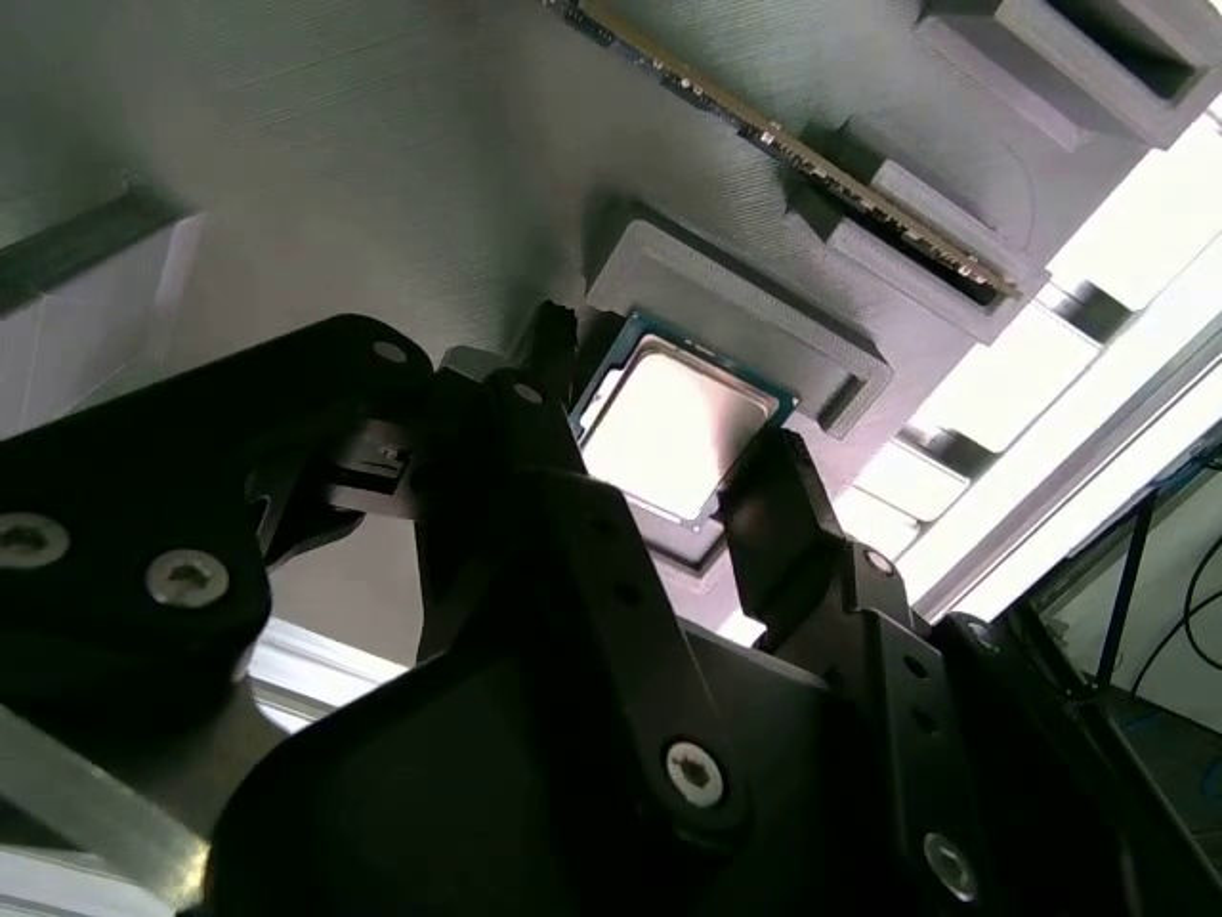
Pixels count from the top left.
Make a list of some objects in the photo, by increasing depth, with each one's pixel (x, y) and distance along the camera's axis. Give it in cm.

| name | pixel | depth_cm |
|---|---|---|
| gray plastic holder | [1142, 71] | 10.8 |
| gray plastic holder | [862, 157] | 13.0 |
| gray plastic holder | [653, 266] | 13.3 |

